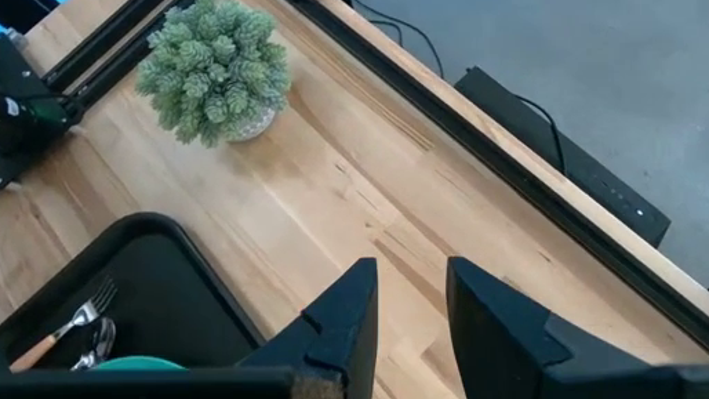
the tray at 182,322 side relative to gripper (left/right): left
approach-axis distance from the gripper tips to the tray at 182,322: 0.305 meters
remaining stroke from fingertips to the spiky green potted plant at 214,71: 0.337 meters
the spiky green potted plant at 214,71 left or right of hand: left
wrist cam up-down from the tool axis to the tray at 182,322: down 0.236 meters
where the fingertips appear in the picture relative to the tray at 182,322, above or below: above
